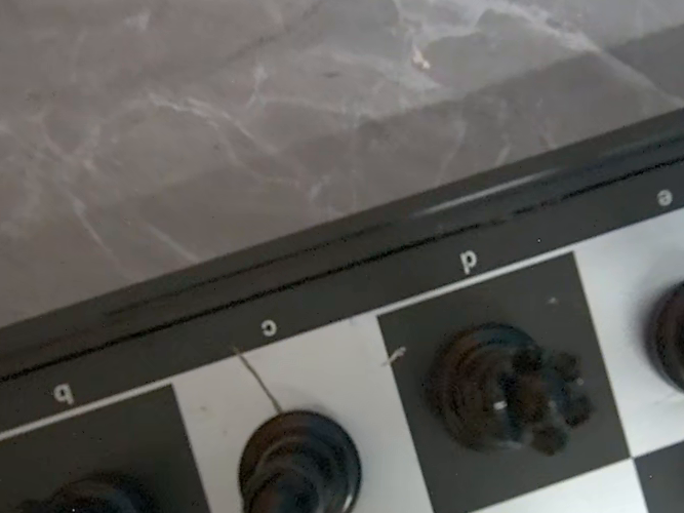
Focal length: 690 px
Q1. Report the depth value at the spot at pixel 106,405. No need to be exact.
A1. 12 cm

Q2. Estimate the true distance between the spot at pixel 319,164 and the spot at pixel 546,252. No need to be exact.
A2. 5 cm

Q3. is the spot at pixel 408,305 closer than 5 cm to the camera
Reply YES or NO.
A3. NO

